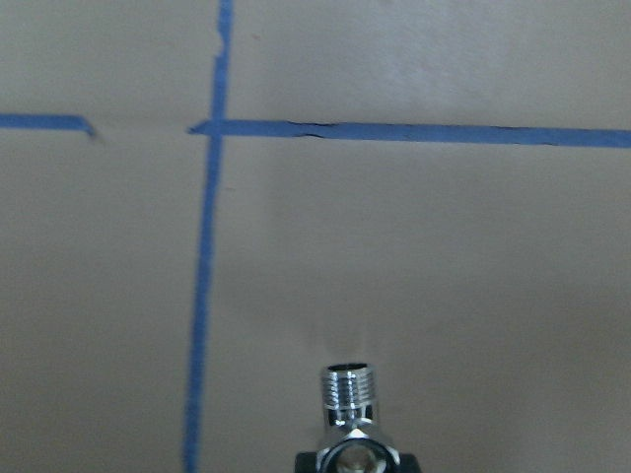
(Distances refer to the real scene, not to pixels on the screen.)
How far does pixel (x=75, y=358) sit from pixel (x=506, y=64)? Round it. -> 12 inches
I'd like to know the distance between pixel (x=175, y=268) and pixel (x=291, y=29). Round it. -> 6 inches
pixel (x=495, y=435) or pixel (x=75, y=358) nearer to camera -> Pixel (x=495, y=435)
Camera-to-pixel (x=606, y=153) range? Round it. -> 10 inches
